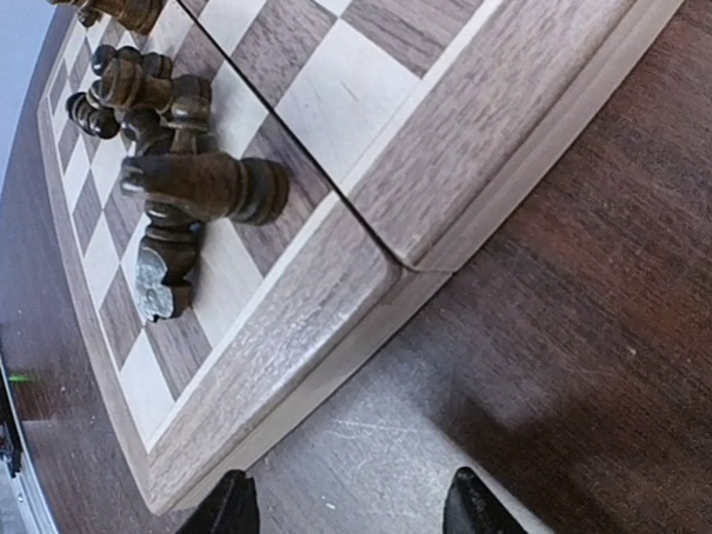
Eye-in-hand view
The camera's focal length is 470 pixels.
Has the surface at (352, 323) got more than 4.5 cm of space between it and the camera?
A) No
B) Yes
B)
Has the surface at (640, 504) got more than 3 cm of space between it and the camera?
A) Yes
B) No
A)
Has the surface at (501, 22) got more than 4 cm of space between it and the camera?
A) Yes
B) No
A)
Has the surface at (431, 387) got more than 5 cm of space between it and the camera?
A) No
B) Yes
B)
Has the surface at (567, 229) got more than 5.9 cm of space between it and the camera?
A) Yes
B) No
A)
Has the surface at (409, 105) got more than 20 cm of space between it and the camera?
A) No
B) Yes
A)
